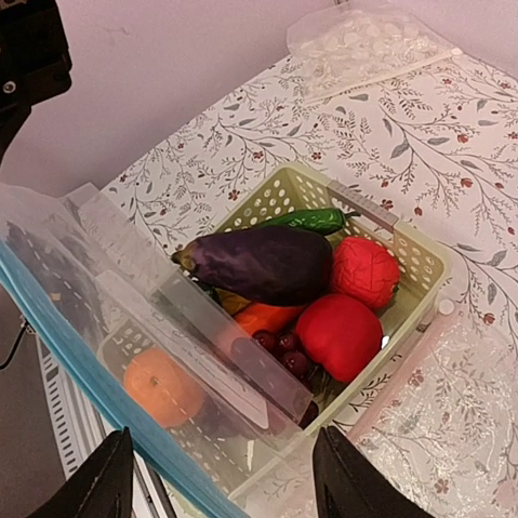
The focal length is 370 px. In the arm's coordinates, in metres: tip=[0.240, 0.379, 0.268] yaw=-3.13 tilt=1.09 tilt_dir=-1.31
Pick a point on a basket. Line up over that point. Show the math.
Basket: pixel (294, 186)
Spot straight below the gripper: (345, 457)
Gap right in the picture ≈ 0.001 m
Gap up in the picture ≈ 0.275 m
Picture right, in the arm's axes = (cos(yaw), sin(yaw)) = (cos(-3.13), sin(-3.13)) = (-1.000, -0.012)
Picture up, in the arm's axes = (-sin(yaw), cos(yaw)) = (0.012, -1.000)
Move = gap right × picture right + gap up × picture up = 0.001 × (-1.000, -0.012) + 0.275 × (0.012, -1.000) = (0.002, -0.275) m
Target = tip + move = (0.240, 0.379) + (0.002, -0.275) = (0.242, 0.104) m
Length of the move = √(0.002² + (-0.275)²) = 0.275 m
Lined up before the move (within 0.02 m)? 0.275 ≥ 0.02, so no
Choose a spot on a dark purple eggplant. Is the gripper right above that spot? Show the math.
Dark purple eggplant: pixel (277, 265)
Spot straight below the gripper: (345, 457)
Gap right in the picture ≈ -0.019 m
Gap up in the picture ≈ 0.155 m
Picture right, in the arm's axes = (cos(yaw), sin(yaw)) = (cos(-3.13), sin(-3.13)) = (-1.000, -0.012)
Picture up, in the arm's axes = (-sin(yaw), cos(yaw)) = (0.012, -1.000)
Move = gap right × picture right + gap up × picture up = -0.019 × (-1.000, -0.012) + 0.155 × (0.012, -1.000) = (0.021, -0.155) m
Target = tip + move = (0.240, 0.379) + (0.021, -0.155) = (0.261, 0.224) m
Length of the move = √(0.021² + (-0.155)²) = 0.156 m
Lined up (within 0.02 m)? 0.156 ≥ 0.02, so no
